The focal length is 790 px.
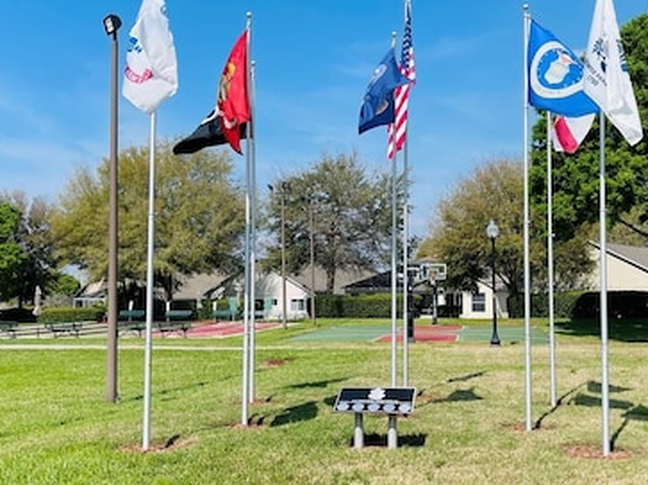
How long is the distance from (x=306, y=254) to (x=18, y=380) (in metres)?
53.1

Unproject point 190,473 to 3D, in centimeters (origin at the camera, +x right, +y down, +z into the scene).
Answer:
(-132, 231, 807)

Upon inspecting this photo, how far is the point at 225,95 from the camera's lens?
10673 millimetres

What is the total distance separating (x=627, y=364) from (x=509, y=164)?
123 ft

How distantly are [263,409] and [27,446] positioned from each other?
3.47 m

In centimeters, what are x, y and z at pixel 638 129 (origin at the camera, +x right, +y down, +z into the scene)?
(337, -122, 812)

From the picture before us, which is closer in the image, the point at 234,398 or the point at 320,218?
the point at 234,398

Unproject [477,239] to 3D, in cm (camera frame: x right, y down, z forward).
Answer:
(1057, -18, 5322)

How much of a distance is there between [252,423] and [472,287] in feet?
153

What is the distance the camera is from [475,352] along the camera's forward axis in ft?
74.2

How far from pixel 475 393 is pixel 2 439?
7.47m

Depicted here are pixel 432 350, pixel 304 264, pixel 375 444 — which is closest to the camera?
pixel 375 444

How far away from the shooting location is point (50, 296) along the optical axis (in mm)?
82086

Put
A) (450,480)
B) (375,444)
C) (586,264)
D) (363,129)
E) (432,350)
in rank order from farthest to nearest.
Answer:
(586,264) → (432,350) → (363,129) → (375,444) → (450,480)

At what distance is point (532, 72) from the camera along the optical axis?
9.28m

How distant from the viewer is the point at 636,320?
42395 mm

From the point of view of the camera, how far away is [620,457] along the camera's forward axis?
8.35m

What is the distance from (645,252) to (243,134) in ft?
185

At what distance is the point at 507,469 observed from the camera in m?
7.91

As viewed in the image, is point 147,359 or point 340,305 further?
point 340,305

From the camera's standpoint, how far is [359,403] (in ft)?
29.6

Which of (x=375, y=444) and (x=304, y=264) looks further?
(x=304, y=264)

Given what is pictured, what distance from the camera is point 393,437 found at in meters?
9.08
